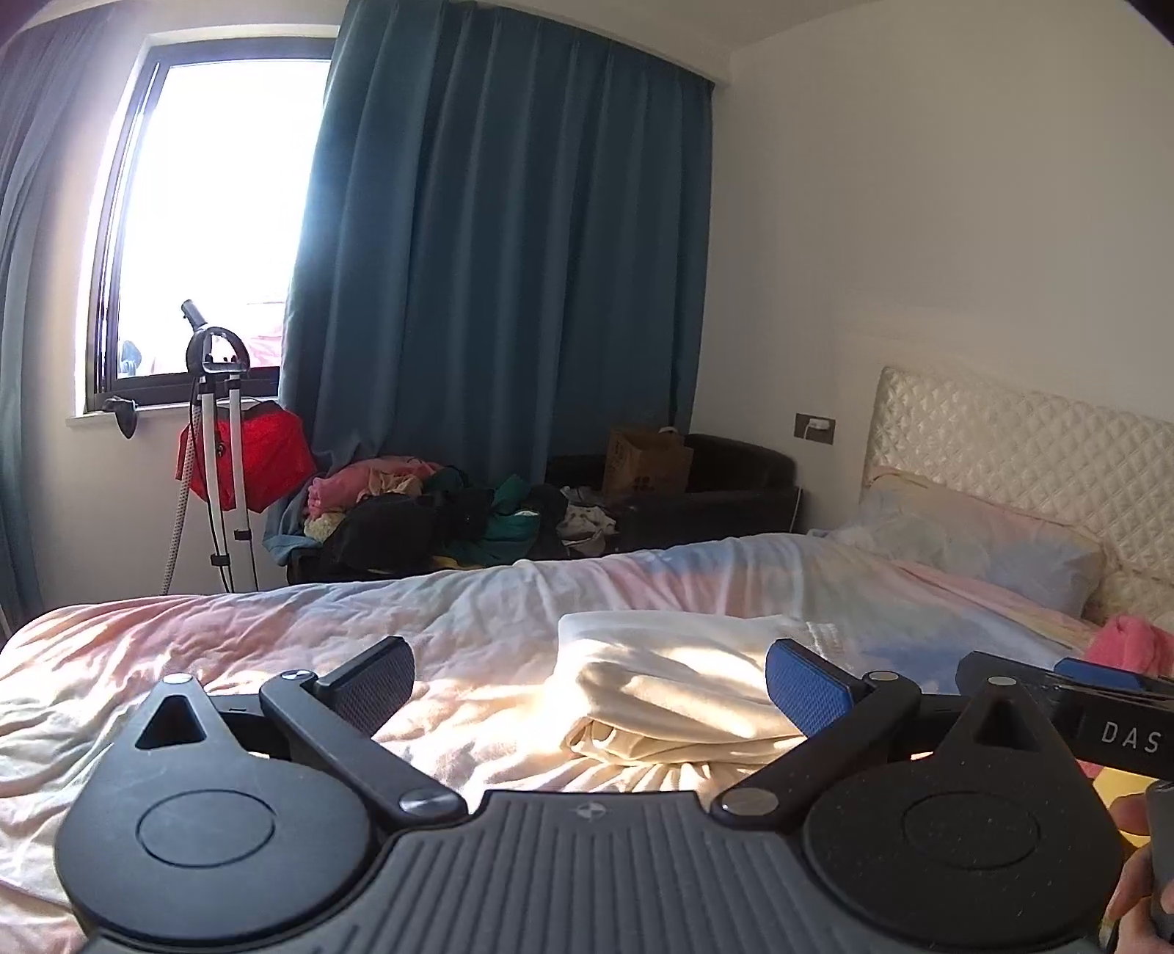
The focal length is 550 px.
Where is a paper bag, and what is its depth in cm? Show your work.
Position in the image: (646, 461)
Endpoints: (604, 467), (691, 464)
Size in the image = sqrt((691 - 604)^2 + (467 - 464)^2) = 87 px
Real size: about 31.6 cm
Distance from the camera = focal length * real size / size in the image = 550 * 31.6 / 87 = 199.8 cm
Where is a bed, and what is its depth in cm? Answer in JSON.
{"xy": [219, 646], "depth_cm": 57.1}
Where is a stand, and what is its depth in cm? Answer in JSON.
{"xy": [238, 428], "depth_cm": 118.3}
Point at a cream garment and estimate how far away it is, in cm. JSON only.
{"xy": [676, 686], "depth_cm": 52.2}
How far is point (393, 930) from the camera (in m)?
0.04
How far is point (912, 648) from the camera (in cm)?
72.1
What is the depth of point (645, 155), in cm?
182.1
